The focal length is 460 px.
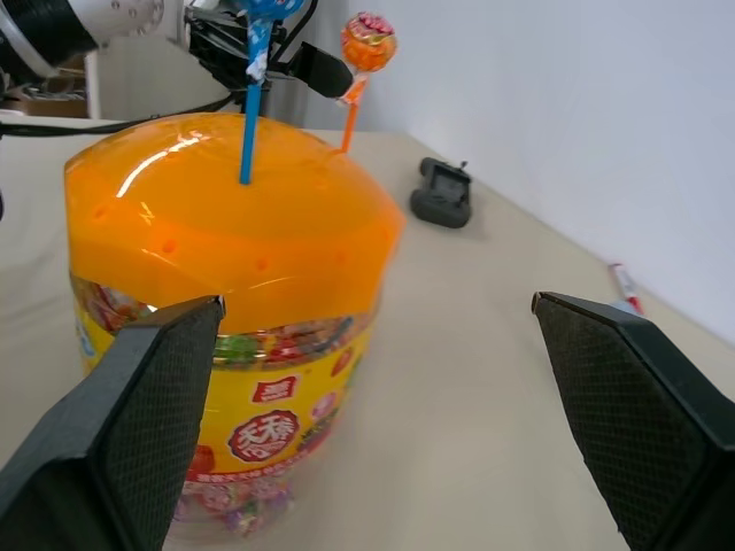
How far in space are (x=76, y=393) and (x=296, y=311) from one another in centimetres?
9.3

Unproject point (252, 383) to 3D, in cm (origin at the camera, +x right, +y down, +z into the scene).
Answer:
(-3.7, 3.9, 15.8)

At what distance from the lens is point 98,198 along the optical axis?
15.2 cm

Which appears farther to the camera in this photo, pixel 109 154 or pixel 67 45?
pixel 67 45

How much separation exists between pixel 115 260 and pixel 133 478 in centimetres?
10.5

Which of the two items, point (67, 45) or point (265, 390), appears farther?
point (67, 45)

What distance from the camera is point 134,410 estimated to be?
0.202 ft

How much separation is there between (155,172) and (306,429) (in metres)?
0.117

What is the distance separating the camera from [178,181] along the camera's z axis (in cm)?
15.4

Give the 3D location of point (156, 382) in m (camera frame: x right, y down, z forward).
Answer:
(-0.030, 0.017, 0.068)

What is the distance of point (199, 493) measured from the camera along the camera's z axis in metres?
0.198

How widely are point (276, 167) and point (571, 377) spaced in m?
0.126

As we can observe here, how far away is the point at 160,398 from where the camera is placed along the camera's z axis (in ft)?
0.225

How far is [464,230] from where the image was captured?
63.9 centimetres

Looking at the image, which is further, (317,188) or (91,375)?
(317,188)

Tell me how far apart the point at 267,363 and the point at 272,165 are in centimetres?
7.3

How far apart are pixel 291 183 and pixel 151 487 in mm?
120

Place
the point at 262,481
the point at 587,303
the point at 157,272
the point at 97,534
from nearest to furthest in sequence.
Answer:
the point at 97,534
the point at 587,303
the point at 157,272
the point at 262,481

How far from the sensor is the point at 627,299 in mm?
584

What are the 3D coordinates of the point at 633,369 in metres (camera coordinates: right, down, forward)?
(0.042, 0.015, 0.068)

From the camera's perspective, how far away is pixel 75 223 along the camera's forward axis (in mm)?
153

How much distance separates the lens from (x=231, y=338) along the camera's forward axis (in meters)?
0.150

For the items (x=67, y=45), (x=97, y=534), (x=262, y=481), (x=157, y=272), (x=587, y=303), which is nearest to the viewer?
(x=97, y=534)
